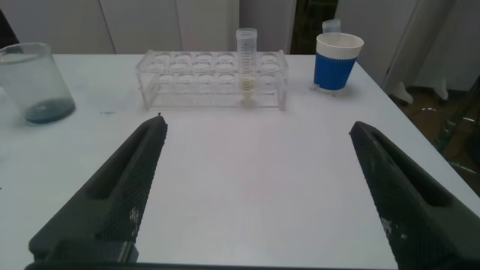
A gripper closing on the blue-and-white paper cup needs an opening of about 0.06 meters.
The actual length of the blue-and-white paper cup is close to 0.10 meters.
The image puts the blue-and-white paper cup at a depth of 0.43 meters.
